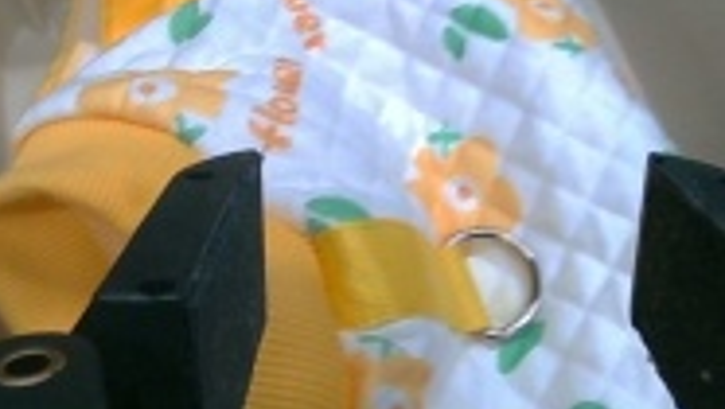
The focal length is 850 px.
If I'm looking through this camera, how far away is the surface at (594, 266)? Use a full sentence.
The scene depth at the surface at (594, 266) is 0.182 m.
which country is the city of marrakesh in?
marrakesh is in morocco.
Depth to the surface at (633, 161), please. Use a full sentence.
The surface at (633, 161) has a depth from the camera of 0.184 m.
Say the depth of the quilted flower-print cloth at (567, 235). Use a full sentence.
The scene depth at the quilted flower-print cloth at (567, 235) is 0.185 m.
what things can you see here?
a white quilted fabric item with a flower print, yellow ribbed trim, a yellow strap, a metal ring and two black gripper jaws.
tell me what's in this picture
a close-up of a white quilted fabric item with orange flowers and yellow ribbed trim, seen between two black gripper jaws.
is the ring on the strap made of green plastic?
no, the ring is silver and looks like metal.
